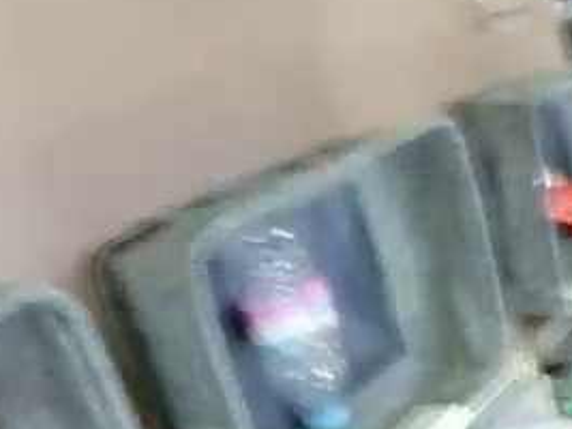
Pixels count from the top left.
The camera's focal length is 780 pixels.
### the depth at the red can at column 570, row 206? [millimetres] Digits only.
813

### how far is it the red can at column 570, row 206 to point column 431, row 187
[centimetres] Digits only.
27

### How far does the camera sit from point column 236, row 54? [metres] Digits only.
0.59

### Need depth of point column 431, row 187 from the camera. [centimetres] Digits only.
62

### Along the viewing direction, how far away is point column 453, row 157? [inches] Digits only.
23

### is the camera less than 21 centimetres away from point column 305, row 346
no

